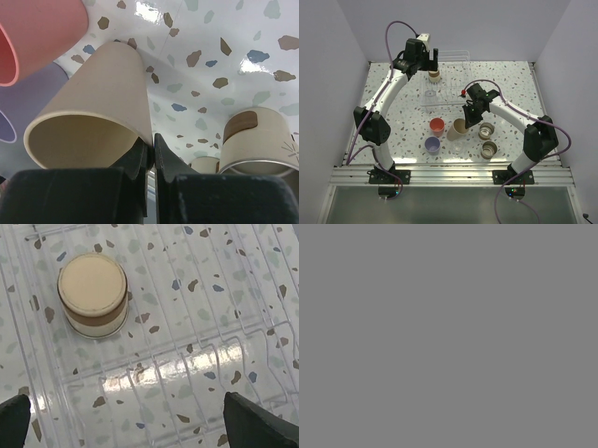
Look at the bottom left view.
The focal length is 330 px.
Q: Please tell me the depth of point 111,309 as seen from the camera. Answer in a sentence.
A: Relative to the camera, point 111,309 sits at a depth of 31.4 cm.
Q: Work out how far point 289,275 is from the camera's viewpoint. Answer in a sentence.
A: The image puts point 289,275 at a depth of 46.5 cm.
Q: How far away from the viewer does point 260,356 sit? Answer in a sentence.
A: The depth of point 260,356 is 43.5 cm.
Q: Looking at this photo, what's the depth of point 30,285? Answer in a sentence.
A: In camera coordinates, point 30,285 has a depth of 41.1 cm.
Q: Report the depth difference of point 101,337 with respect to point 239,438. Answer in a sentence.
A: With point 239,438 set to zero depth, point 101,337 sits at 26.2 cm.
Q: If you stretched a string from point 111,309 straight to point 260,356, how long would it be? Answer in a sentence.
A: The 3D distance between point 111,309 and point 260,356 comes to 22.6 cm.
Q: Find the distance between point 246,347 and the camera. Answer in a sentence.
A: From the look of it, point 246,347 is 43.5 cm from the camera.
